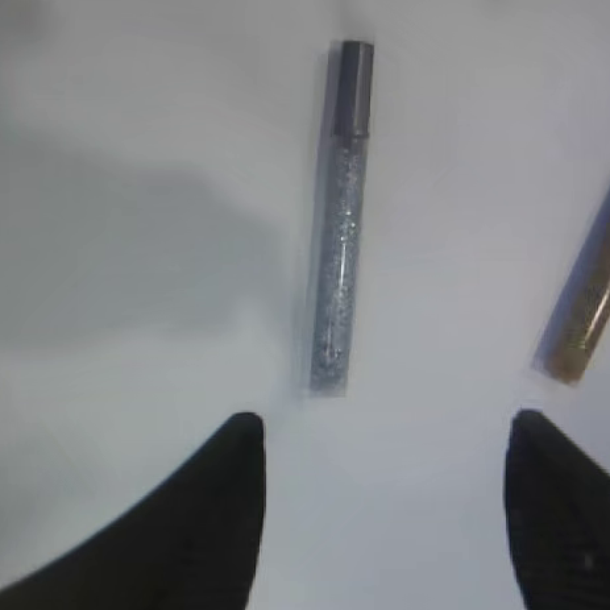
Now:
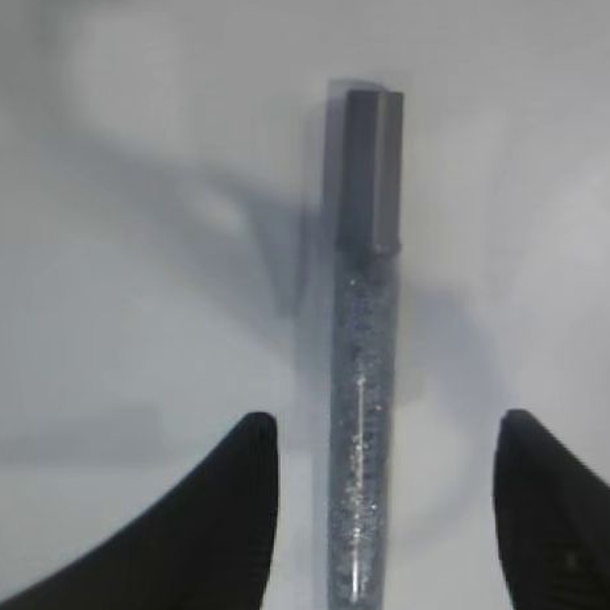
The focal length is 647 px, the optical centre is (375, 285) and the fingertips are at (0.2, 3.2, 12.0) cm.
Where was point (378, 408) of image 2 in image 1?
[353, 225]
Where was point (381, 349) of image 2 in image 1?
[355, 191]
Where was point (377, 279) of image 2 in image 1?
[355, 151]
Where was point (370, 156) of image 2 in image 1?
[355, 77]
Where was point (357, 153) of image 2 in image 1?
[347, 75]
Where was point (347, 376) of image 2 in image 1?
[334, 207]
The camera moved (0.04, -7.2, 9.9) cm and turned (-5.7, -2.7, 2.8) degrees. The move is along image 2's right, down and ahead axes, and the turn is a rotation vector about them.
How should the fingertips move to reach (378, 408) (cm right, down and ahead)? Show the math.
In image 1: (353, 225)
Lens distortion: small
Without the rotation = (353, 225) rotated by (5.7, 2.7, -2.8) degrees = (379, 160)
Parallax in y = 160 − 408 = -248 px
Pixels from centre = 160 − 285 = -125 px
Depth = (focal length × move down − pixels from centre × move ahead) ÷ parallax = (647 × (-7.2) − (-125) × 9.9) ÷ (-248) = (-4658.4 − (-1237.5)) ÷ (-248) = -3420.9 ÷ (-248) = 13.8 cm
Right of the camera = (x − centre x) × depth ÷ focal length = (378 − 375) × 13.8 ÷ 647 = 0.1 cm
Down from the camera = (y − centre y) × depth ÷ focal length = (408 − 285) × 13.8 ÷ 647 = 2.6 cm
Offset = (right, down, depth) − fingertips = (0.1, 2.6, 13.8) − (0.2, 3.2, 12.0) = (-0.1, -0.6, 1.8) cm
Between the fingers? no
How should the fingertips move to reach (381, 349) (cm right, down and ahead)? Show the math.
In image 1: (355, 191)
Lens distortion: small
Without the rotation = (355, 191) rotated by (5.7, 2.7, -2.8) degrees = (379, 125)
Parallax in y = 125 − 349 = -224 px
Pixels from centre = 125 − 285 = -160 px
Depth = (focal length × move down − pixels from centre × move ahead) ÷ parallax = (647 × (-7.2) − (-160) × 9.9) ÷ (-224) = (-4658.4 − (-1584)) ÷ (-224) = -3074.4 ÷ (-224) = 13.7 cm
Right of the camera = (x − centre x) × depth ÷ focal length = (381 − 375) × 13.7 ÷ 647 = 0.1 cm
Down from the camera = (y − centre y) × depth ÷ focal length = (349 − 285) × 13.7 ÷ 647 = 1.4 cm
Offset = (right, down, depth) − fingertips = (0.1, 1.4, 13.7) − (0.2, 3.2, 12.0) = (-0.1, -1.8, 1.7) cm
Between the fingers? no
